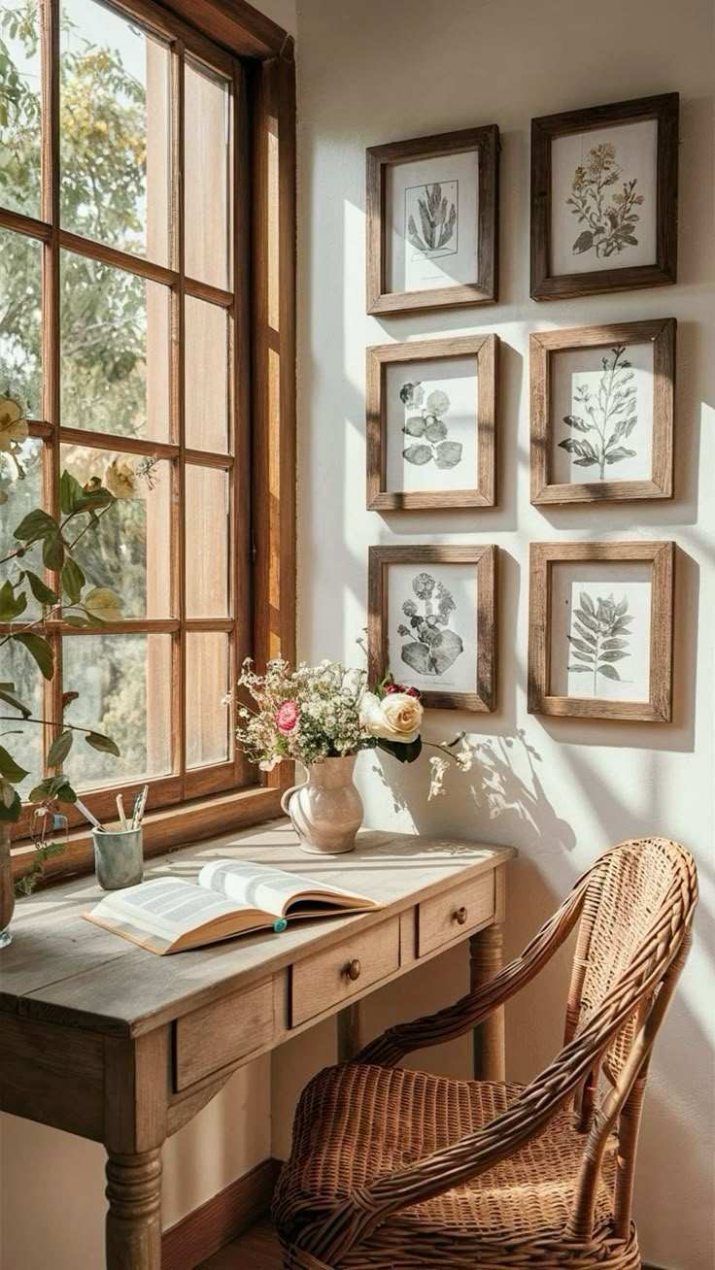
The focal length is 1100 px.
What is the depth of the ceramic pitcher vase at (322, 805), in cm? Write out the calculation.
Endpoints: (328, 758), (328, 855)
Actual size ≈ 19.5 cm
Size in the image = 855 - 758 = 97 px
Depth = focal length · actual size / size in the image = 1100 · 19.5 / 97 = 221.1 cm
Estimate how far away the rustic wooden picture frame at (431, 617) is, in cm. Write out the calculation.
Endpoints: (432, 545), (432, 709)
Actual size ≈ 35.4 cm
Size in the image = 709 - 545 = 164 px
Depth = focal length · actual size / size in the image = 1100 · 35.4 / 164 = 237.4 cm
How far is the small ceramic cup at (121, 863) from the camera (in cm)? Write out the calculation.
Endpoints: (117, 829), (117, 890)
Actual size ≈ 10.3 cm
Size in the image = 890 - 829 = 61 px
Depth = focal length · actual size / size in the image = 1100 · 10.3 / 61 = 185.7 cm
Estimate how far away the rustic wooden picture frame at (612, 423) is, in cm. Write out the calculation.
Endpoints: (602, 324), (602, 503)
Actual size ≈ 35.5 cm
Size in the image = 503 - 324 = 179 px
Depth = focal length · actual size / size in the image = 1100 · 35.5 / 179 = 218.2 cm
